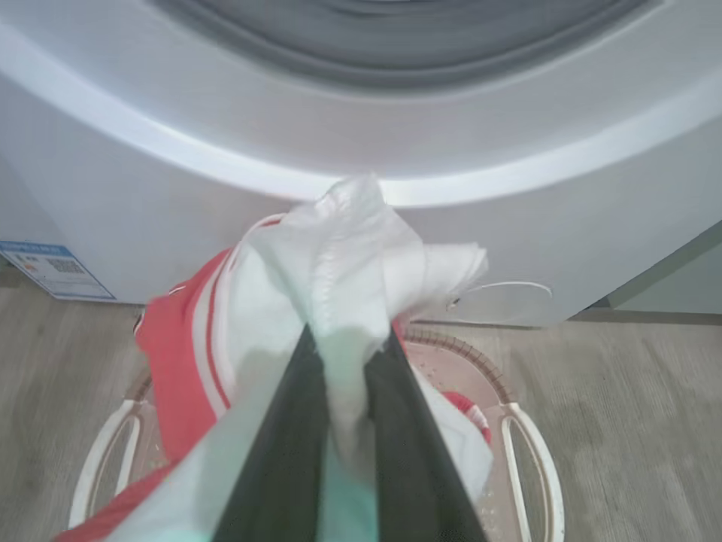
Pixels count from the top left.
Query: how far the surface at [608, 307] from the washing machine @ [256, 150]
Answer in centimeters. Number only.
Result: 43.5
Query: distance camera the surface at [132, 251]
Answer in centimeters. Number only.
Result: 31.9
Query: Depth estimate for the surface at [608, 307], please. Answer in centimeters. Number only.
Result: 44.2
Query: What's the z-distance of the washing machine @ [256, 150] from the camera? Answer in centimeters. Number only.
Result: 24.4
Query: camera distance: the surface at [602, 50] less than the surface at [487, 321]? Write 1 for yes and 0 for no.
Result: 1
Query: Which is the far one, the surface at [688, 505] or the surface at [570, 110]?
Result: surface at [688, 505]
